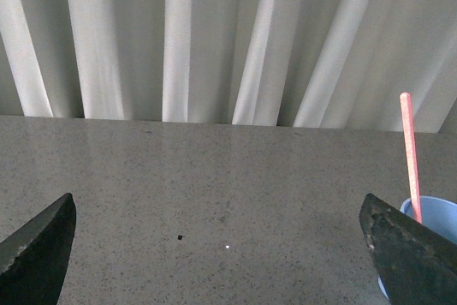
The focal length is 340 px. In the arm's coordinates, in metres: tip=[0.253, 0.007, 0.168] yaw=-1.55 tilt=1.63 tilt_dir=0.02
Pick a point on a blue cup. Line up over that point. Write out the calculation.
Blue cup: pixel (439, 211)
Spot straight below the gripper: below the image
Gap right in the image ≈ 0.260 m
Gap up in the image ≈ 0.192 m
Image right, in the arm's axes = (cos(yaw), sin(yaw)) = (cos(-1.55), sin(-1.55)) = (0.021, -1.000)
Image up, in the arm's axes = (-sin(yaw), cos(yaw)) = (1.000, 0.021)
Move = gap right × image right + gap up × image up = 0.260 × (0.021, -1.000) + 0.192 × (1.000, 0.021) = (0.197, -0.256) m
Target = tip + move = (0.253, 0.007) + (0.197, -0.256) = (0.450, -0.249) m
Length of the move = √(0.197² + (-0.256)²) = 0.323 m
Lined up before moving (within 0.02 m)? 0.323 ≥ 0.02, so no
